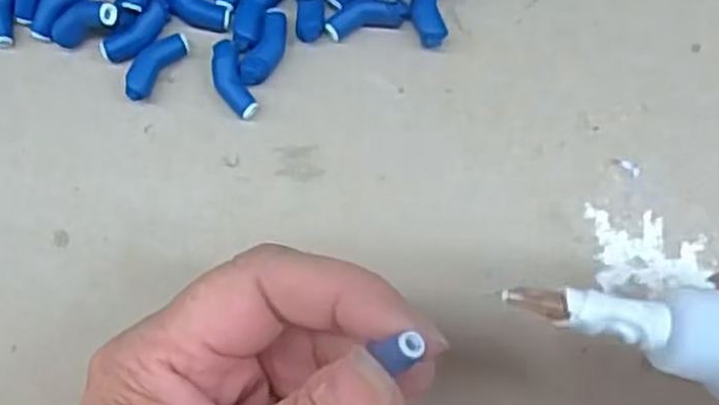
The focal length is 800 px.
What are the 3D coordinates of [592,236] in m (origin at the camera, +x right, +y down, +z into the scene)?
(0.066, 0.010, 0.237)

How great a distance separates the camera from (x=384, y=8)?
0.797 feet

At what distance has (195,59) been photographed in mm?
245

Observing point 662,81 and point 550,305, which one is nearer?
point 550,305

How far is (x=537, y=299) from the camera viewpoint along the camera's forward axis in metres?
0.147

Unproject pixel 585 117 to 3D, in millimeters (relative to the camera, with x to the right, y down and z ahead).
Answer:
(65, -24, 245)

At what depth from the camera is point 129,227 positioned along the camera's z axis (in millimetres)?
235

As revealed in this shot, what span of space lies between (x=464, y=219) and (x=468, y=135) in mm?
25

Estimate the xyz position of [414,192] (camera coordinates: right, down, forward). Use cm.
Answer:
(1.6, -0.3, 23.9)

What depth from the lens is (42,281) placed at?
0.231m

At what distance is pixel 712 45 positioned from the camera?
0.251 metres

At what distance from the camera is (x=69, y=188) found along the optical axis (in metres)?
0.236

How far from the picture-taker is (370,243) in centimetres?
23.4

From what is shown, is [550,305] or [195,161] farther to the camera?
[195,161]

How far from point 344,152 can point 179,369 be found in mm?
90

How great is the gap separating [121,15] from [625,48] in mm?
151

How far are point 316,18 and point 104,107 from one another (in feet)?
0.231

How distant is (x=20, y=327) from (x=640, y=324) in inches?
6.76

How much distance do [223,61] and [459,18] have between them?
0.240 ft

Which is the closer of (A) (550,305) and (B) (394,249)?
(A) (550,305)

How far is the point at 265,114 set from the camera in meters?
0.245
